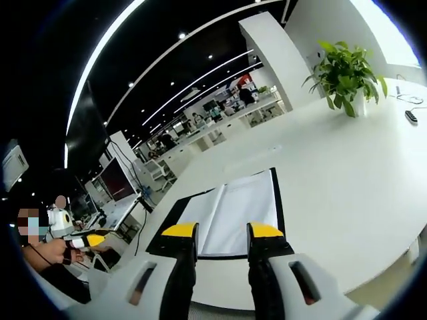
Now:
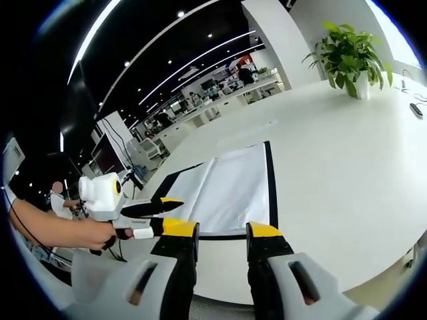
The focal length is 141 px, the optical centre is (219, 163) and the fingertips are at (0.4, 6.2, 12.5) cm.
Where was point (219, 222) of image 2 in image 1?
[234, 244]
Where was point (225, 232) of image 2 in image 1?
[240, 252]
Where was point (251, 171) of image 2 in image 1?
[261, 197]
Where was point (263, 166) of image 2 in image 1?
[271, 191]
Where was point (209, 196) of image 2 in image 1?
[223, 221]
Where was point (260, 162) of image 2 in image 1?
[268, 188]
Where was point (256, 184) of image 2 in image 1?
[265, 209]
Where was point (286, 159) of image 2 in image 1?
[292, 183]
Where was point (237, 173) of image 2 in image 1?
[247, 199]
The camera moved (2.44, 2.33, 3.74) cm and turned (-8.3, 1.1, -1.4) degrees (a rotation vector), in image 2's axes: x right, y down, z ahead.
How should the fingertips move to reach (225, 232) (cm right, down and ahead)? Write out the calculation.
Match in image 1: (240, 252)
Lens distortion: too large to triangulate
Depth ≈ 23.3 cm
Right of the camera ≈ 1.0 cm
Down from the camera ≈ 12.5 cm
Offset = (right, down, depth) - fingertips = (1.0, 12.5, 23.3) - (0.4, 6.2, 12.5) = (0.6, 6.3, 10.8) cm
Between the fingers? no
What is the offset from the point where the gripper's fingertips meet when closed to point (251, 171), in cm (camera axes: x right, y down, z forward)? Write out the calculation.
Match in image 1: (261, 197)
Lens distortion: small
With the camera's turn undone = (261, 197) rotated by (8.3, -1.1, 1.4) degrees = (257, 177)
Shift in x = 257 - 251 = 6 px, too small to triangulate
Depth ≈ 34.5 cm
Right of the camera ≈ 8.1 cm
Down from the camera ≈ 2.0 cm
Offset = (right, down, depth) - fingertips = (8.1, 2.0, 34.5) - (0.4, 6.2, 12.5) = (7.7, -4.2, 22.0) cm
Between the fingers? no
